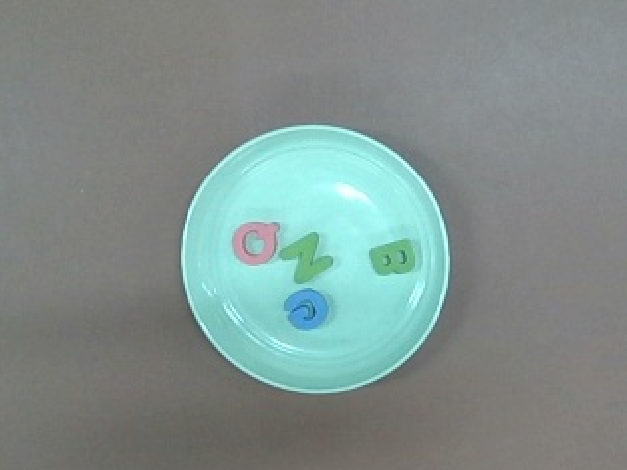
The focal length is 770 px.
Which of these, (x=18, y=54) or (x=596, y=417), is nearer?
(x=596, y=417)

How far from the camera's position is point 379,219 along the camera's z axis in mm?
582

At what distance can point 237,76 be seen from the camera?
59.4 centimetres

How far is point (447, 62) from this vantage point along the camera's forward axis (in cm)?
57.1

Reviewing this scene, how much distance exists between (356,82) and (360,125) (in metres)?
0.031

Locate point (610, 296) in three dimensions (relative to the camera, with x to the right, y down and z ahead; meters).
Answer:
(0.226, 0.046, 0.565)

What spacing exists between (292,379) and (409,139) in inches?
7.91

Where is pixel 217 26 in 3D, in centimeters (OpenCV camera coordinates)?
(-6.8, -15.1, 59.3)

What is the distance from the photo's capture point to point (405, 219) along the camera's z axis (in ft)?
1.895

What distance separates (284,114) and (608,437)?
0.354 m

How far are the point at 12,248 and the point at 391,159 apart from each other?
0.997ft

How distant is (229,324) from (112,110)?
0.598ft

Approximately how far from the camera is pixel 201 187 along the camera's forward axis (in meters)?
0.575

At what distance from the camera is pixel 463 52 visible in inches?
22.38

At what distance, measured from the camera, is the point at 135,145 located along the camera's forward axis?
0.608 metres

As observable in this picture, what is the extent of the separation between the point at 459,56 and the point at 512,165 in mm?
88

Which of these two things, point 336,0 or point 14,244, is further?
point 14,244

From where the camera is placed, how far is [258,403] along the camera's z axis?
610 mm

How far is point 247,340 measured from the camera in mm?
593

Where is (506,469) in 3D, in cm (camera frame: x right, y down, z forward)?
(15.4, 18.7, 58.5)

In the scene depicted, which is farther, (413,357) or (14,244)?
(14,244)
